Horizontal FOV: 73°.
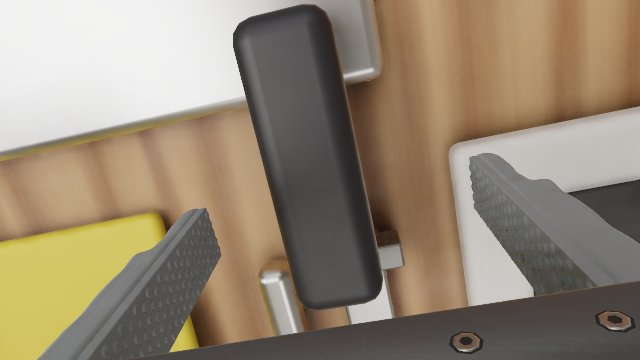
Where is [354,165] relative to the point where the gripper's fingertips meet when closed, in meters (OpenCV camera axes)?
(0.009, -0.019, 0.033)

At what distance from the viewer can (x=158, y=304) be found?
5.32 inches

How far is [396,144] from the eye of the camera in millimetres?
286

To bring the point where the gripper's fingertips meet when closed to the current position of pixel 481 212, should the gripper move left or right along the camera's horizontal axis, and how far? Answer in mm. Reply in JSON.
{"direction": "right", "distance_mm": 55}

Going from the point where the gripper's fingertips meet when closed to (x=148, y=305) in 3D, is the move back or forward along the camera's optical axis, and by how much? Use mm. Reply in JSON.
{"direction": "back", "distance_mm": 57}

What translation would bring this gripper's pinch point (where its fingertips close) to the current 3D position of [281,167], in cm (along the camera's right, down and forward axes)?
(-2.7, -1.8, 3.1)

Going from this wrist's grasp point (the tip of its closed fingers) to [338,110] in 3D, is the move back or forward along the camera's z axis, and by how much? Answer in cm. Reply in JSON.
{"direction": "forward", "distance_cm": 2.5}

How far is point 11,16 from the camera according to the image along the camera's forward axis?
25.2cm

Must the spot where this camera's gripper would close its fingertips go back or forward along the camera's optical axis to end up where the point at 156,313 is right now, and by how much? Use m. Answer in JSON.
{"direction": "back", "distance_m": 0.052}

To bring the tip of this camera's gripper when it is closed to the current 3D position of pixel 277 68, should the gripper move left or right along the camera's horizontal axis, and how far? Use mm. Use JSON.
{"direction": "left", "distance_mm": 28}

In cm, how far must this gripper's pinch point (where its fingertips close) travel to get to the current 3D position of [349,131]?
4.7

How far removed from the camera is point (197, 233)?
174 millimetres

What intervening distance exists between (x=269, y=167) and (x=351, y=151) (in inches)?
1.65

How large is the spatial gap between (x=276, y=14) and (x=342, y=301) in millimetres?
149

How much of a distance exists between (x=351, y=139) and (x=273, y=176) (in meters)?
0.043

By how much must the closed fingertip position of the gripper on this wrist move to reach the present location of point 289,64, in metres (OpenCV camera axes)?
(-0.022, -0.066, 0.018)

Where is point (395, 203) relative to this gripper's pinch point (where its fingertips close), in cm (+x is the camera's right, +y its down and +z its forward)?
(4.4, 0.4, 11.4)

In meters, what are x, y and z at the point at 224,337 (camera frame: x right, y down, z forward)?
(-0.075, 0.124, 0.343)

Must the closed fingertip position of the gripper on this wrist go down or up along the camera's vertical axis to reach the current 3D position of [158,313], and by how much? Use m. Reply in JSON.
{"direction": "down", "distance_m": 0.029}

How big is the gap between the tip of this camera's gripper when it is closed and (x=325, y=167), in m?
0.035
